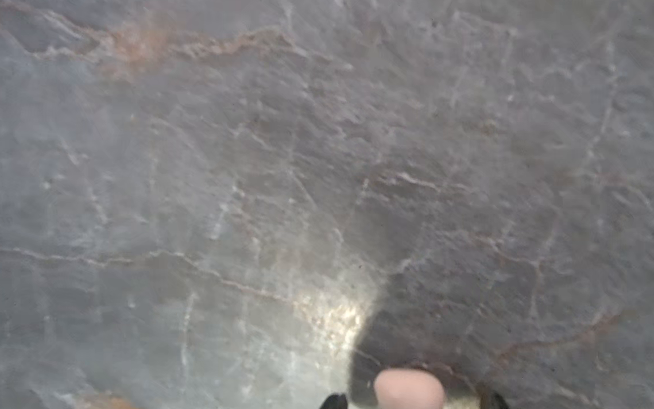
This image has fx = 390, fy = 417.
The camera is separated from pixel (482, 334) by 87mm.
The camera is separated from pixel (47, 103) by 118mm.
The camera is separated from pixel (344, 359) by 102mm.
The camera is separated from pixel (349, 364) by 102mm.
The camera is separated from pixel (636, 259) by 71mm.
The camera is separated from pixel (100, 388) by 134mm.
